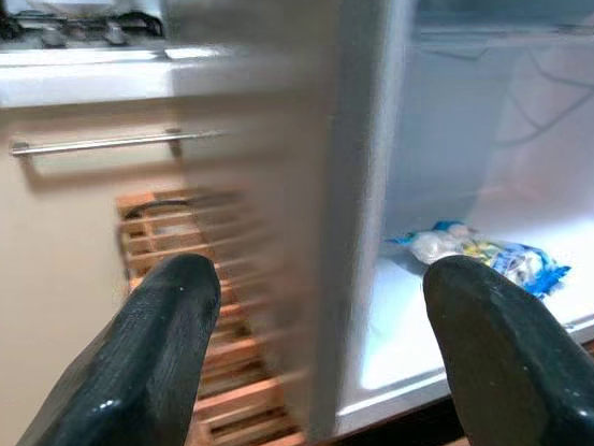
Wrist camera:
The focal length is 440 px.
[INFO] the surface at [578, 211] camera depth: 48.2 centimetres.
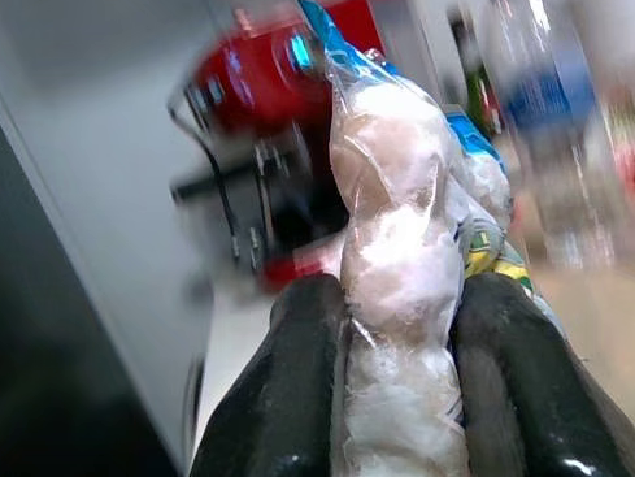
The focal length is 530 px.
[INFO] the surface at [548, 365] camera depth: 6.4 centimetres.
